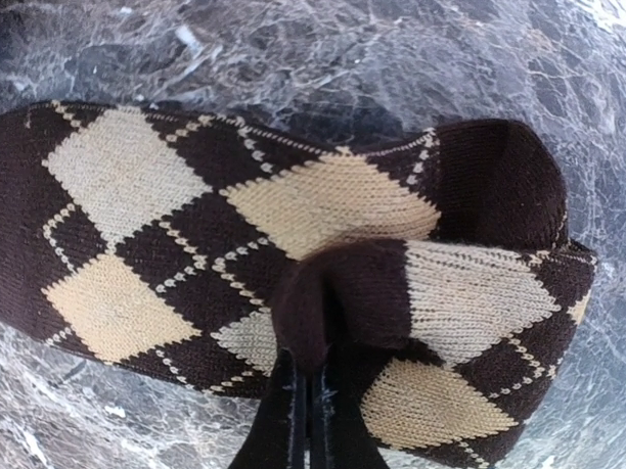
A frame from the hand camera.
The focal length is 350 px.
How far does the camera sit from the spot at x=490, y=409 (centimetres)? 8.1 centimetres
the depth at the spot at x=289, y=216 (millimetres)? 81 millimetres
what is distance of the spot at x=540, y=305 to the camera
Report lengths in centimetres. 7.5 centimetres
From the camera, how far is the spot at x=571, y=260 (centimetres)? 7.3 centimetres
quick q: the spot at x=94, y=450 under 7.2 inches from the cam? Yep
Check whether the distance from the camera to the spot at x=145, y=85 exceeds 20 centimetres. Nope
